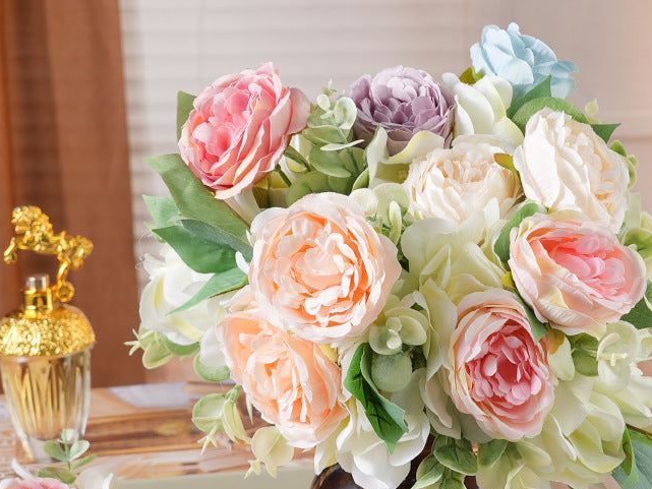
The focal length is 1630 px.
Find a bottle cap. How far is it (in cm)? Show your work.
Location: (42, 296)
Edges: (44, 355), (45, 215)
Size in pixels = √((45 − 44)² + (355 − 215)²) = 140 px
Real size ≈ 8.7 cm
Depth = focal length × real size / size in pixels = 1630 × 8.7 / 140 = 101.3 cm
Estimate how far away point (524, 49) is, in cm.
69.4
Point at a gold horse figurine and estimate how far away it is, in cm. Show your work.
Location: (48, 244)
Edges: (13, 212), (74, 289)
Size in pixels = √((74 − 13)² + (289 − 212)²) = 98 px
Real size ≈ 6.1 cm
Depth = focal length × real size / size in pixels = 1630 × 6.1 / 98 = 101.5 cm
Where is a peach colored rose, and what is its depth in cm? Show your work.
Location: (283, 377)
Edges: (227, 315), (332, 430)
Size in pixels = √((332 − 227)² + (430 − 315)²) = 156 px
Real size ≈ 6.2 cm
Depth = focal length × real size / size in pixels = 1630 × 6.2 / 156 = 64.8 cm
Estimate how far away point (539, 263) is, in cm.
62.9
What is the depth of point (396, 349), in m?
0.636
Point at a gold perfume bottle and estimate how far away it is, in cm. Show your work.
Location: (46, 339)
Edges: (36, 206), (46, 456)
Size in pixels = √((46 − 36)² + (456 − 206)²) = 250 px
Real size ≈ 15.5 cm
Depth = focal length × real size / size in pixels = 1630 × 15.5 / 250 = 101.1 cm
